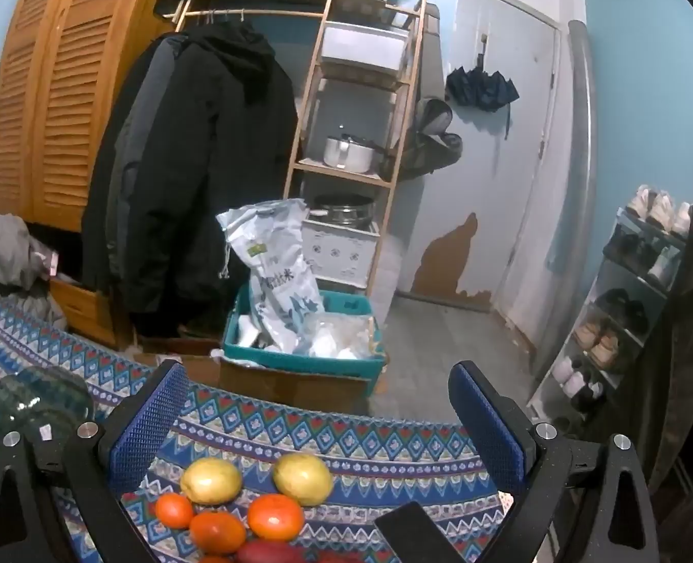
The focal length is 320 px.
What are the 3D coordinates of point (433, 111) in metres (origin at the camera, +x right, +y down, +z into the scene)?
(0.272, -0.506, 0.826)

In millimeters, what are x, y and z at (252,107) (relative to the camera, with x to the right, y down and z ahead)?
(-249, -476, 742)

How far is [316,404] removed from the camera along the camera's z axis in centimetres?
70.0

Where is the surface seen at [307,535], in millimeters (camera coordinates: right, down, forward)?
(-41, 317, 297)

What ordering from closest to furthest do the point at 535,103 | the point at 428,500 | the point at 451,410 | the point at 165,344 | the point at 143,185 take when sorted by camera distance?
1. the point at 428,500
2. the point at 143,185
3. the point at 165,344
4. the point at 451,410
5. the point at 535,103

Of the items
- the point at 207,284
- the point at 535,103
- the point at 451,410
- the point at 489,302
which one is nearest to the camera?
the point at 207,284

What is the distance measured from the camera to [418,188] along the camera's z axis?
1.14 meters

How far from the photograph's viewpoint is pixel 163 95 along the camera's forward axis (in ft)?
1.78

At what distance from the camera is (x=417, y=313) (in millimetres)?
1725

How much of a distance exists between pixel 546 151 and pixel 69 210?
222.9 cm

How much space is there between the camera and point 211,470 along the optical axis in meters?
0.29

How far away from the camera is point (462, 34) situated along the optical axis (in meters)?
1.23

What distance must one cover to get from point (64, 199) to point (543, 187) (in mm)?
2207

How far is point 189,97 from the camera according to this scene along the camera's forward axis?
0.56 m

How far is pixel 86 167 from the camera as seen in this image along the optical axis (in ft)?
2.03

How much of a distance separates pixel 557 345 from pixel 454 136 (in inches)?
43.14

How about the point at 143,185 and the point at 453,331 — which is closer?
the point at 143,185

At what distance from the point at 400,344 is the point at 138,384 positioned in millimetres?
1162

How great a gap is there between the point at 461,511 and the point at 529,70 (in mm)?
2011

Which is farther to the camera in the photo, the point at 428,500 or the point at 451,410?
the point at 451,410

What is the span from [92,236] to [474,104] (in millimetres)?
1700

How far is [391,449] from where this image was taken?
1.428ft

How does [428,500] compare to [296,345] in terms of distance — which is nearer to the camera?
[428,500]
